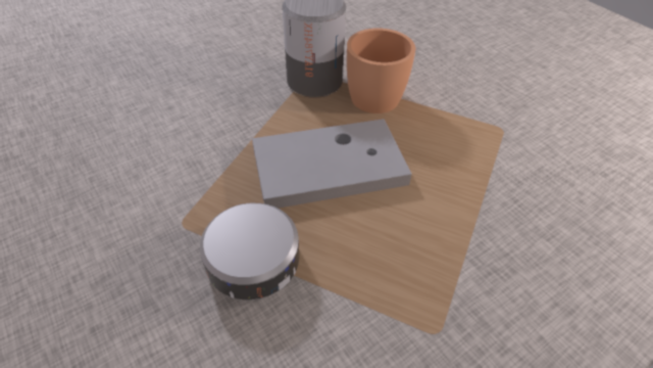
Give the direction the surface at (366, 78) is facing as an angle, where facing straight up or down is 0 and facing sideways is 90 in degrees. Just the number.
87
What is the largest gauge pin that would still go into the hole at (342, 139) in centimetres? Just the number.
1.9
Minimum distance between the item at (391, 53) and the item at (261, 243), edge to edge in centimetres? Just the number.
19.5
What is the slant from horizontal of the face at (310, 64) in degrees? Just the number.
90
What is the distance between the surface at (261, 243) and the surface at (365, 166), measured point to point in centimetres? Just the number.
14.8
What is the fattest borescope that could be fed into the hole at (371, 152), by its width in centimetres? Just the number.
1.2
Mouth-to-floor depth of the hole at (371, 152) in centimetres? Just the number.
0.6
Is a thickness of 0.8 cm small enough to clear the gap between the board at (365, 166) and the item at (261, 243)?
yes
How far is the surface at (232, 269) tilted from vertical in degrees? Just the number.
89
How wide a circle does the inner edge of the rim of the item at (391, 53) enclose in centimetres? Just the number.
7.0
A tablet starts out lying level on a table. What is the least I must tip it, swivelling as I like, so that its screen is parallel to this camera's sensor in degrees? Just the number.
42
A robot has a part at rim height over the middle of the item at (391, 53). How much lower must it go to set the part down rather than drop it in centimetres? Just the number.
7.2
